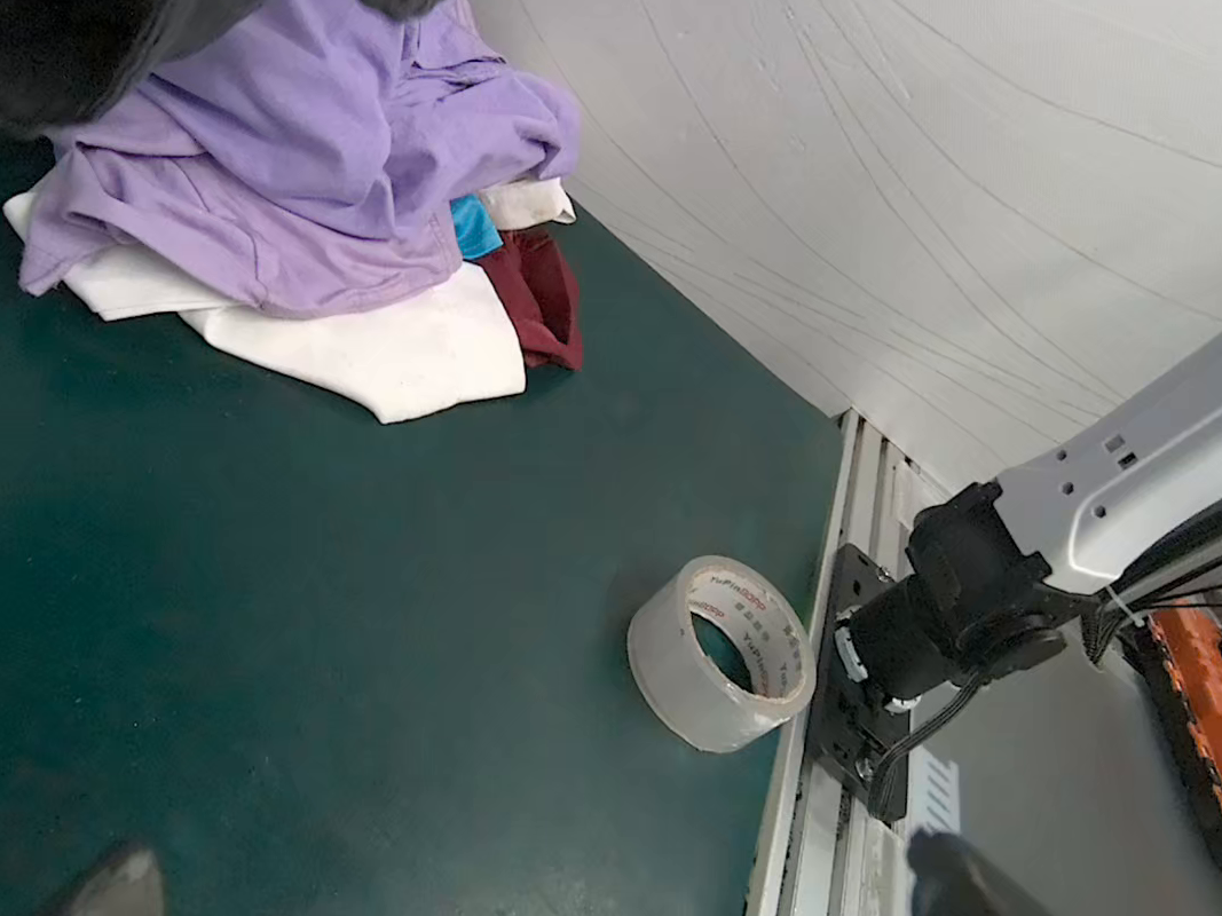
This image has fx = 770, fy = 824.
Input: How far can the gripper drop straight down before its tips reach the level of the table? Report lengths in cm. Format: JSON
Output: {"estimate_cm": 22.4}
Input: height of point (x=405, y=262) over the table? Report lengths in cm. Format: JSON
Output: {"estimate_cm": 5.3}
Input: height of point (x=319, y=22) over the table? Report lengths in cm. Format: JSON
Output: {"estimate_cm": 14.5}
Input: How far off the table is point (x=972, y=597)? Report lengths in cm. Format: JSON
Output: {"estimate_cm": 11.0}
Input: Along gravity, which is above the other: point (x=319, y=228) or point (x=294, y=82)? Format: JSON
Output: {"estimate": "point (x=294, y=82)"}
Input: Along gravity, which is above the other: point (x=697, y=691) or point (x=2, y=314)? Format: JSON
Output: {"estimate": "point (x=697, y=691)"}
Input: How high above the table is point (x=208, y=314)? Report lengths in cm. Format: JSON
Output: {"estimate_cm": 1.5}
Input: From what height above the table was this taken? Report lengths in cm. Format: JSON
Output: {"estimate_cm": 31.4}
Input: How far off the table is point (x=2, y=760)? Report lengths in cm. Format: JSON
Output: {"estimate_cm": 0.0}
